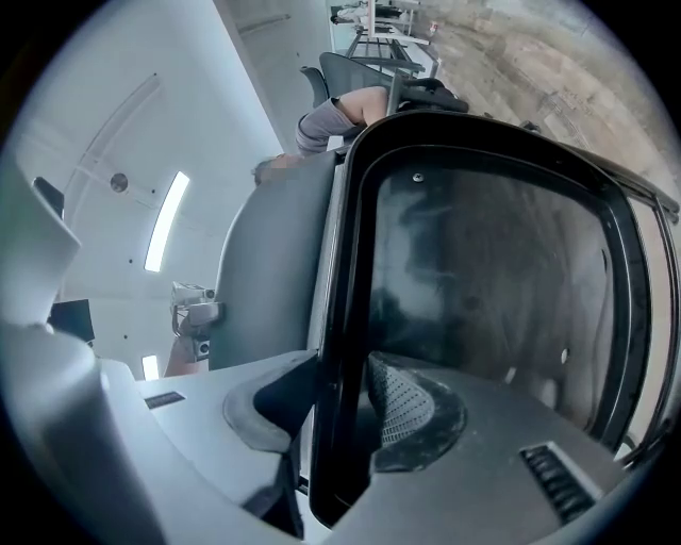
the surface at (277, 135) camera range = 200.4 cm
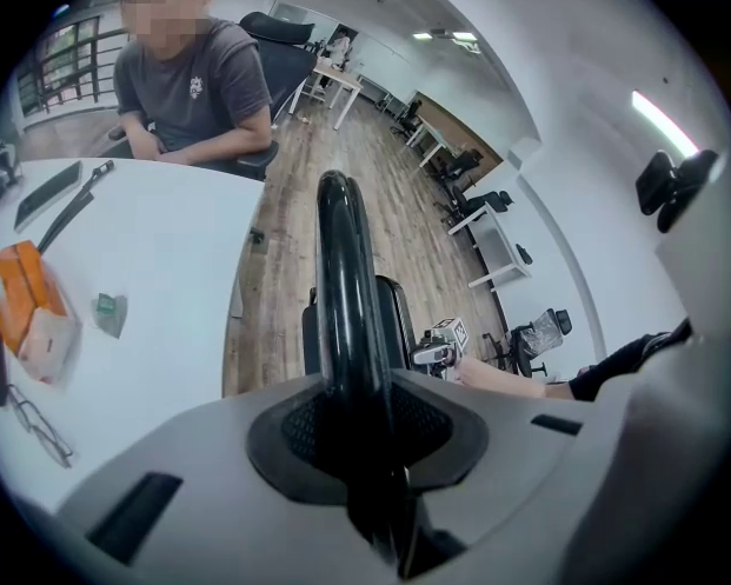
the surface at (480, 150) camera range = 276.7 cm
